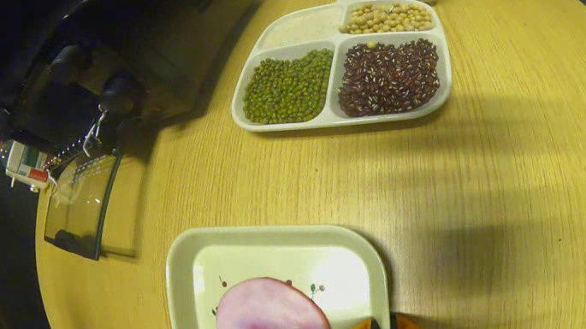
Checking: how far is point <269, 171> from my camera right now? 19.0 cm.
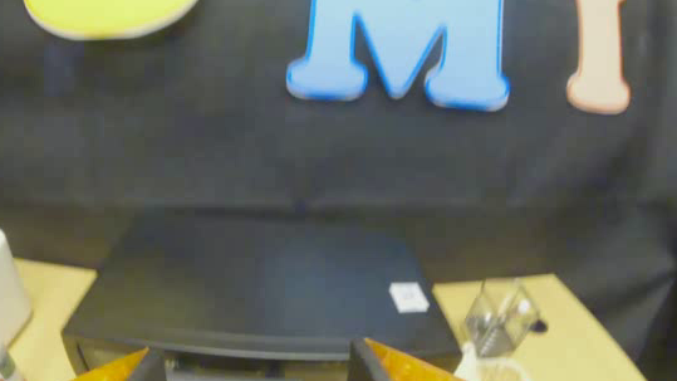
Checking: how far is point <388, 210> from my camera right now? 69.0 cm.
